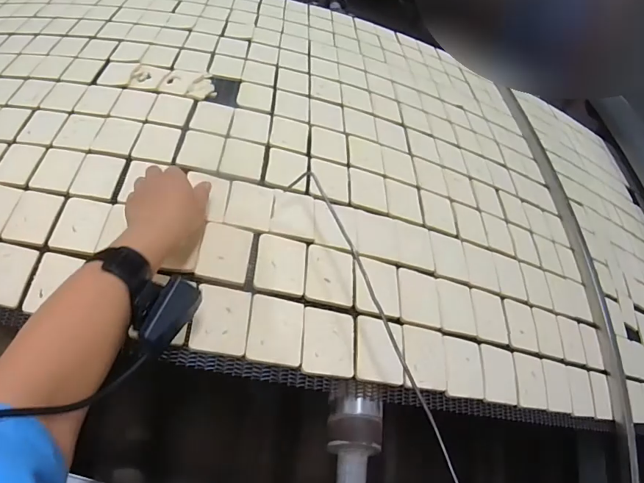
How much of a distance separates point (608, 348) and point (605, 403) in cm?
9.8

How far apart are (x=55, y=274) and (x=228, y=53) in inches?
22.90

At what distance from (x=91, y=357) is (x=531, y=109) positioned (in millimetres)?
1333

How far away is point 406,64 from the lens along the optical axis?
41.07 inches

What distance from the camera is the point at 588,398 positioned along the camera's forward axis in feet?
1.958

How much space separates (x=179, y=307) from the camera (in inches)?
14.29

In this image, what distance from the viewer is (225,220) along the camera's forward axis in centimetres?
54.5

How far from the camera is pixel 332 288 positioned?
1.754 feet

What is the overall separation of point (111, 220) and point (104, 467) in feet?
3.627

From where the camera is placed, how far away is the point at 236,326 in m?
0.463

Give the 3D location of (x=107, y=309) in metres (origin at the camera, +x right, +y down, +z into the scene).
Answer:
(-0.162, 0.050, 0.313)

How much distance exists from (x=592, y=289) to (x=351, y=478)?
0.626 metres

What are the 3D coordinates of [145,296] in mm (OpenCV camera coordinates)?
(-145, 45, 352)

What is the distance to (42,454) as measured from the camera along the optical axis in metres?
0.201

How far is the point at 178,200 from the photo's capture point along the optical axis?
0.444m

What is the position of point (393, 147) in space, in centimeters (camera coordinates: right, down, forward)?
(12.7, -16.5, 77.5)

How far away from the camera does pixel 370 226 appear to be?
61.8cm
